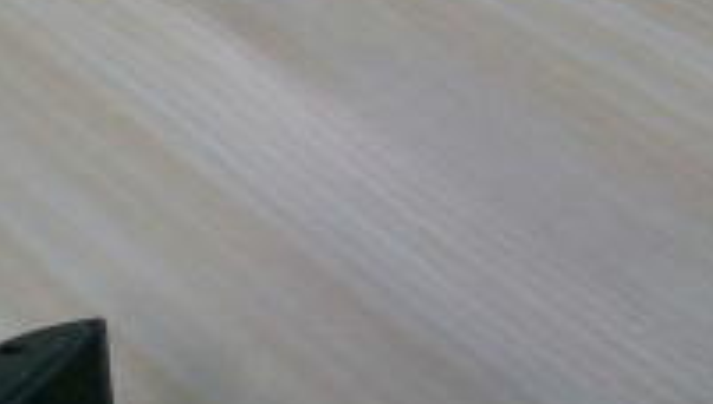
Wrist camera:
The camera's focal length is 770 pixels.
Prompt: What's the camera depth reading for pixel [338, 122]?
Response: The image puts pixel [338, 122] at a depth of 13.3 centimeters.

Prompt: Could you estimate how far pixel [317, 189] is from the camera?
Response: Pixel [317, 189] is at a depth of 12.7 centimeters.

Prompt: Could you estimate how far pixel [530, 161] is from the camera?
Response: Pixel [530, 161] lies at roughly 12.6 centimeters from the camera.

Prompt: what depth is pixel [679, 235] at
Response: Pixel [679, 235] appears at a camera distance of 11.8 centimeters.

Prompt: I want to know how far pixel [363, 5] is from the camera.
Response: From where the picture was taken, pixel [363, 5] is about 14.5 centimeters away.

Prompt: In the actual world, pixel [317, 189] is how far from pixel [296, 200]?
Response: The distance separating pixel [317, 189] and pixel [296, 200] is roughly 0.4 centimeters.

